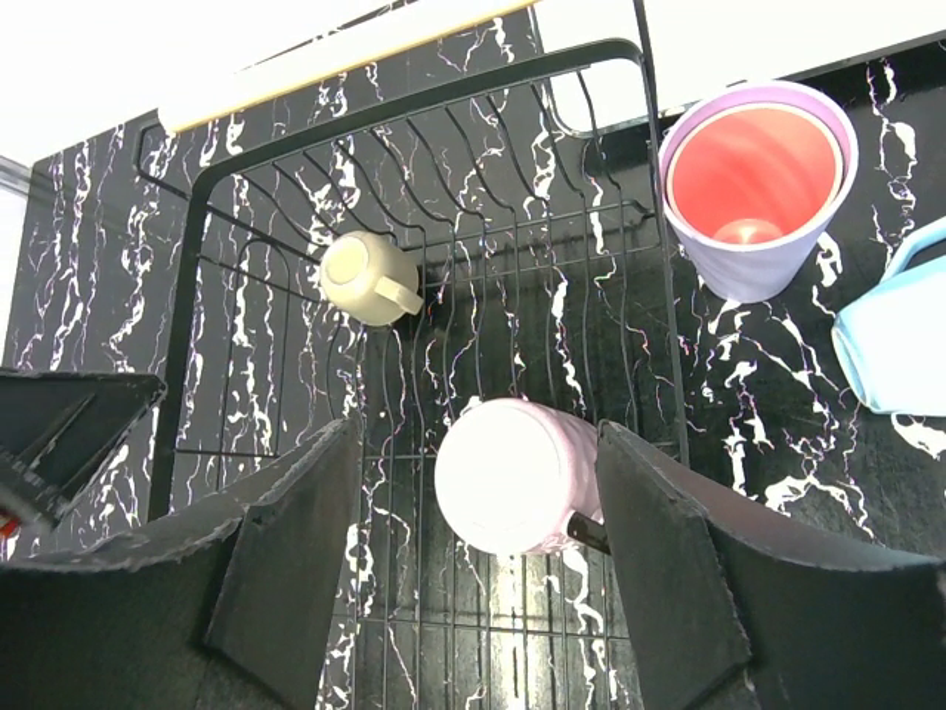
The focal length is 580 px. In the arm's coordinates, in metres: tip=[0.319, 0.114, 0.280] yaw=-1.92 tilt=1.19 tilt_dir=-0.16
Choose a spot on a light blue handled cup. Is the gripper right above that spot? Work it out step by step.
Light blue handled cup: at (889, 336)
Spot straight below the gripper: (645, 491)
Offset right in the picture: about 0.137 m
Offset up in the picture: about 0.068 m
Picture right, in the arm's axes = (cos(yaw), sin(yaw)) = (cos(-1.92), sin(-1.92)) = (-0.342, -0.940)
Picture up, in the arm's axes = (-sin(yaw), cos(yaw)) = (0.940, -0.342)
Move = offset right * picture right + offset up * picture up = 0.137 * (-0.342, -0.940) + 0.068 * (0.940, -0.342) = (0.017, -0.152) m
New position = tip + move = (0.319, 0.114) + (0.017, -0.152) = (0.336, -0.038) m
Length of the move = sqrt(0.017^2 + (-0.152)^2) = 0.153 m
Lined up (within 0.02 m)? 0.153 >= 0.02, so no
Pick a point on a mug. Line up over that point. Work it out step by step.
Mug: at (370, 277)
Spot straight below the gripper: (645, 491)
Offset right in the picture: about -0.168 m
Offset up in the picture: about 0.151 m
Picture right, in the arm's axes = (cos(yaw), sin(yaw)) = (cos(-1.92), sin(-1.92)) = (-0.342, -0.940)
Picture up, in the arm's axes = (-sin(yaw), cos(yaw)) = (0.940, -0.342)
Move = offset right * picture right + offset up * picture up = -0.168 * (-0.342, -0.940) + 0.151 * (0.940, -0.342) = (0.199, 0.106) m
New position = tip + move = (0.319, 0.114) + (0.199, 0.106) = (0.518, 0.220) m
Length of the move = sqrt(0.199^2 + 0.106^2) = 0.225 m
Lined up before moving (within 0.02 m)? 0.225 >= 0.02, so no
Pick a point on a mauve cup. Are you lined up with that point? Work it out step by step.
Mauve cup: at (741, 272)
Spot straight below the gripper: (645, 491)
Offset right in the picture: about 0.073 m
Offset up in the picture: about 0.107 m
Picture right, in the arm's axes = (cos(yaw), sin(yaw)) = (cos(-1.92), sin(-1.92)) = (-0.342, -0.940)
Picture up, in the arm's axes = (-sin(yaw), cos(yaw)) = (0.940, -0.342)
Move = offset right * picture right + offset up * picture up = 0.073 * (-0.342, -0.940) + 0.107 * (0.940, -0.342) = (0.076, -0.105) m
New position = tip + move = (0.319, 0.114) + (0.076, -0.105) = (0.395, 0.009) m
Length of the move = sqrt(0.076^2 + (-0.105)^2) = 0.130 m
Lined up (within 0.02 m)? 0.130 >= 0.02, so no
